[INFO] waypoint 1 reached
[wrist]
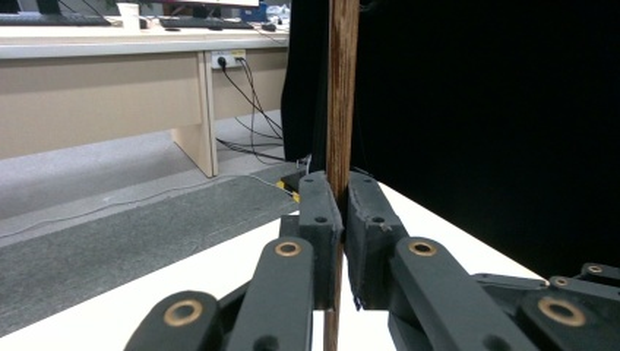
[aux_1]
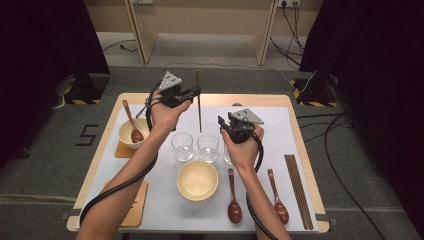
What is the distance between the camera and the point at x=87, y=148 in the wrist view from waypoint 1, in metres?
1.97
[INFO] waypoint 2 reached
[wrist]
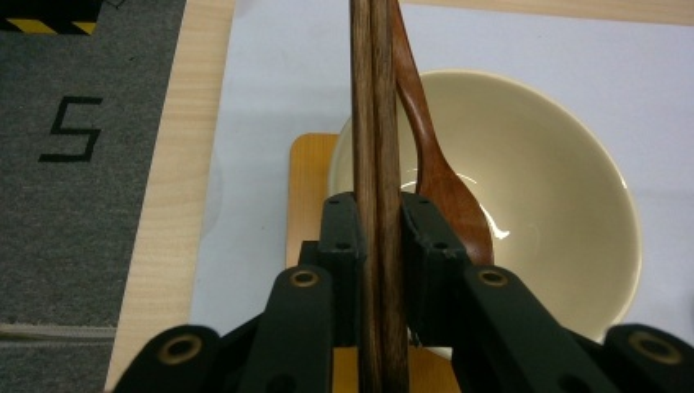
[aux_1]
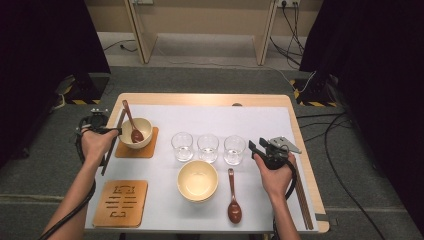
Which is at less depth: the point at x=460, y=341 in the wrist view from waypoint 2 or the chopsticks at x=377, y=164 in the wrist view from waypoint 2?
point at x=460, y=341 in the wrist view from waypoint 2
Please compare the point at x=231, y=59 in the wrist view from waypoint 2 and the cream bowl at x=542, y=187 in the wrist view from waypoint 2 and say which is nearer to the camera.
cream bowl at x=542, y=187 in the wrist view from waypoint 2
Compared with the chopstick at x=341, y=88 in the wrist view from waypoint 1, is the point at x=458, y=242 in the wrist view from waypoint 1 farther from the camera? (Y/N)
Y
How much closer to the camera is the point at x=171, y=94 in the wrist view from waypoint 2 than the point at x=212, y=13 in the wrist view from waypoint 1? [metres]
1.58
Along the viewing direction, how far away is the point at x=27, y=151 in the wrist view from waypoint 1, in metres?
1.19
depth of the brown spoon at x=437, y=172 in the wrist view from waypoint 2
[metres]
0.15
